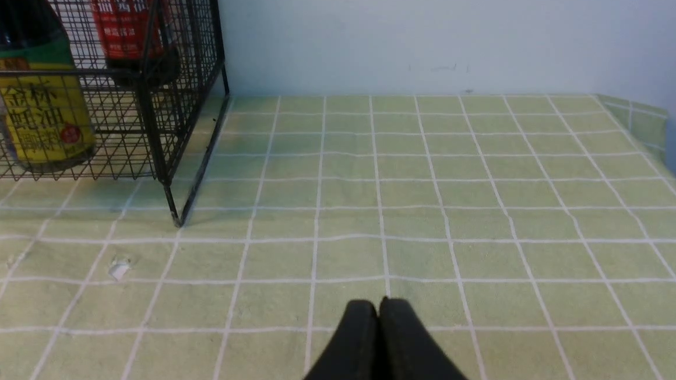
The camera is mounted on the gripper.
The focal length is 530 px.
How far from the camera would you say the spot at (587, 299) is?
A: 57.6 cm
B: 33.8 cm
B: 33.8 cm
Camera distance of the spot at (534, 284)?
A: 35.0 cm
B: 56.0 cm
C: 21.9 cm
A: 35.0 cm
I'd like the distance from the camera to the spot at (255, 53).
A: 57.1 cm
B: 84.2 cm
A: 57.1 cm
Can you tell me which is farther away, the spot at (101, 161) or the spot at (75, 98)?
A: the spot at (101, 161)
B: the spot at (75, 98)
A: the spot at (101, 161)
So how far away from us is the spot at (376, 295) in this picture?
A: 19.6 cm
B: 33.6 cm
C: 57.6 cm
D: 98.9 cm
B: 33.6 cm
